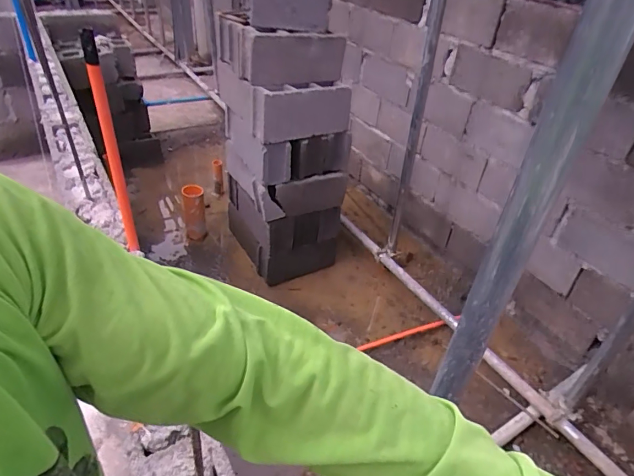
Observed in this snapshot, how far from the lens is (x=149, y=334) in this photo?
0.26m

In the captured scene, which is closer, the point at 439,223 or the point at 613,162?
the point at 613,162

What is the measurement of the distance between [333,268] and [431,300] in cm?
47.9

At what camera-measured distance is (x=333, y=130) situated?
173.2 cm

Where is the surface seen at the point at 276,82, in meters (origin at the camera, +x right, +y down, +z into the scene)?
(-0.142, -0.545, 1.517)

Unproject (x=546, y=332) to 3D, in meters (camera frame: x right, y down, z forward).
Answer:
(0.996, 0.409, 1.875)

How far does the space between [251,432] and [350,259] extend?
188.8cm

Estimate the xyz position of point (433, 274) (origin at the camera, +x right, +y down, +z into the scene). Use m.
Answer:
(0.621, 0.195, 2.307)

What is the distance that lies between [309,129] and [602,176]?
1047mm

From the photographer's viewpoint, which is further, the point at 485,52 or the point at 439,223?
the point at 439,223

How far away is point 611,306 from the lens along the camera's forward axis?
5.257 ft

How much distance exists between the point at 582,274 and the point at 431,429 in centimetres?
162.1

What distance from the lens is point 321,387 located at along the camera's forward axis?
0.30 meters

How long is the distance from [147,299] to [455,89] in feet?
6.28

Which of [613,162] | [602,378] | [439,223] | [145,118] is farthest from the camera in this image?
[145,118]

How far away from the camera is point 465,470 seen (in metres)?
0.29

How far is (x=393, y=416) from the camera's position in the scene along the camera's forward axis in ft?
0.99

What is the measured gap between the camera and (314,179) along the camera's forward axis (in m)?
1.81

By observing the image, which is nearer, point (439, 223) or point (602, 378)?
point (602, 378)

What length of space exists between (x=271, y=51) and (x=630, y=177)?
1.27m

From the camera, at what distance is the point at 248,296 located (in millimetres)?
332

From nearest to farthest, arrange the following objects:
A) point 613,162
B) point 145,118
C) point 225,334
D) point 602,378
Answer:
point 225,334 < point 613,162 < point 602,378 < point 145,118

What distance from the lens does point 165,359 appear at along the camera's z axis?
258 millimetres
